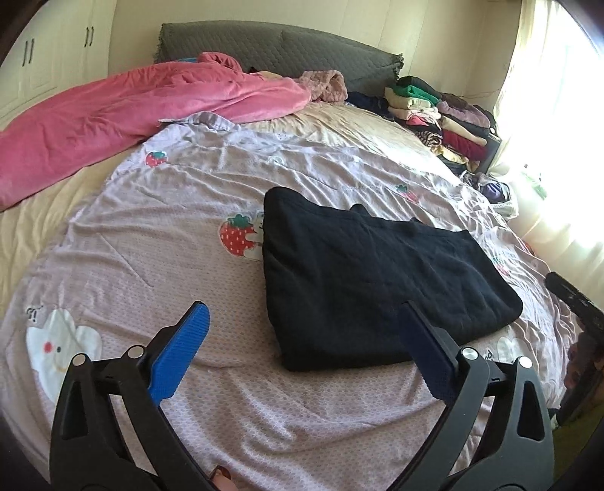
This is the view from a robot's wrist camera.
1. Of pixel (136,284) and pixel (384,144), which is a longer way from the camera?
Pixel (384,144).
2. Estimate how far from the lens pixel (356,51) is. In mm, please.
1459 millimeters.
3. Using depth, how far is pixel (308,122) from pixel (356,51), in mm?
1354 millimeters.
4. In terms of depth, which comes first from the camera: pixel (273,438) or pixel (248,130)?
Pixel (273,438).
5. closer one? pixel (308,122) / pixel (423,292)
Pixel (423,292).
